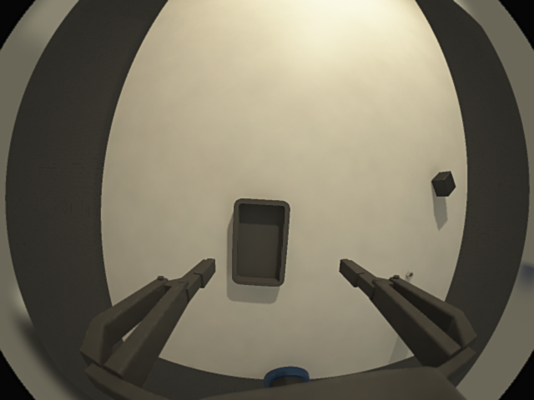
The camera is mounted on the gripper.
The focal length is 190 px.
the cube at pixel 443,183 relative to the jaws, all three axes please
(Unit: m) Round it. Positive means left and up and forward. Answer: (-0.28, +0.08, +0.07)
what's the side-to-side gap from the fingers to the tray at pixel 259,242
(Unit: m) Round it. Positive means left. Answer: +0.02
From the fingertips, how far forward (along the gripper axis) is the tray at pixel 259,242 in m? Round it. Answer: 0.09
Give me the side offset to the nut at pixel 409,273, measured from the fingertips. (Unit: m) Round it. Count left as positive. Answer: -0.23
Tell me how to nudge the arm so it's aiming right at point 233,321. (Unit: m) Round it. Use signs: + is left and up. Answer: (+0.06, -0.13)
